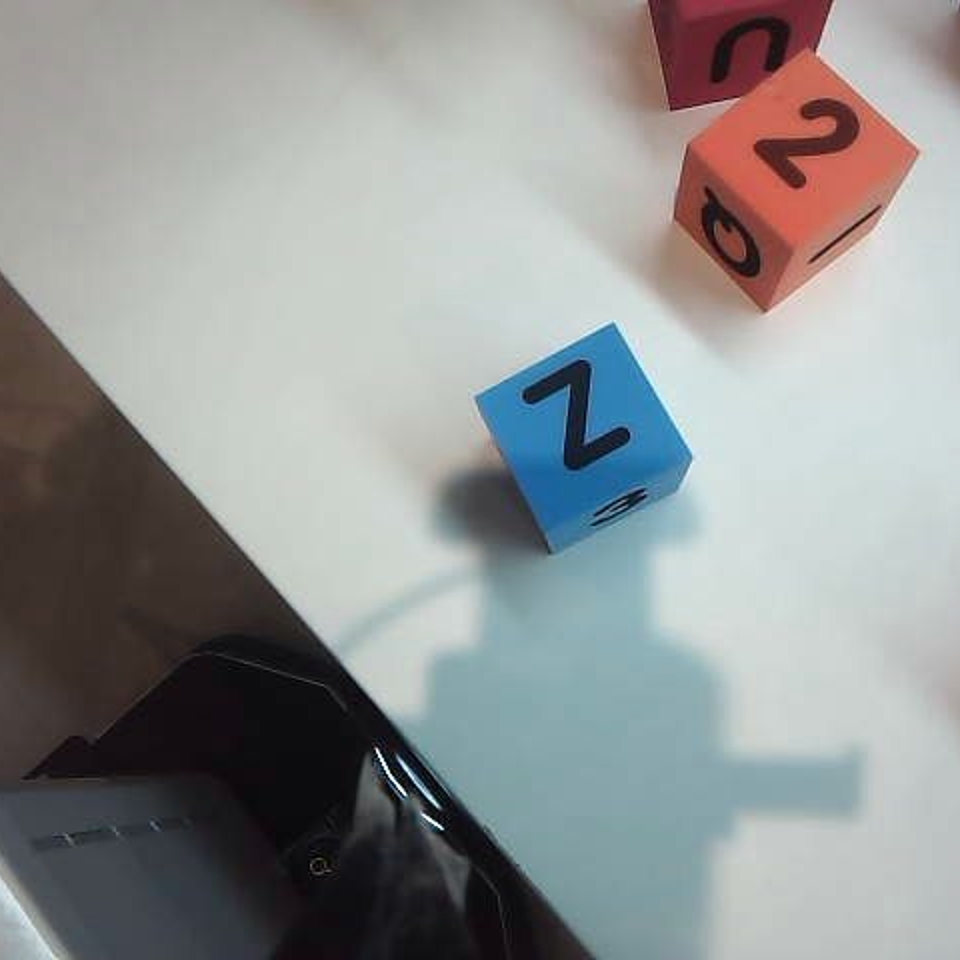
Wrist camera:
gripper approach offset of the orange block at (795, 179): 0.231 metres.
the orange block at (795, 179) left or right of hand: Right.
